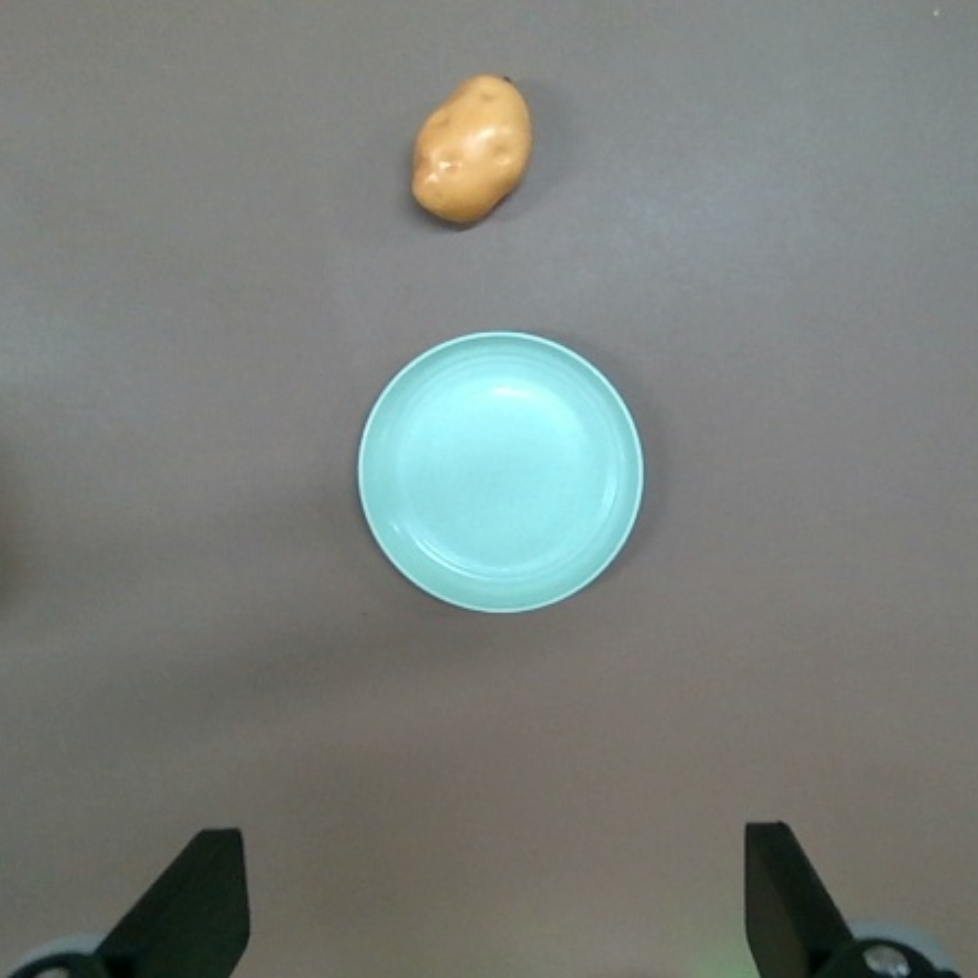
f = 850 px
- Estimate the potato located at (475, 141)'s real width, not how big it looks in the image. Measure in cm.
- I'd say 9.0cm.
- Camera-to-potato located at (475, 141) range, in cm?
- It's 51.3cm away.
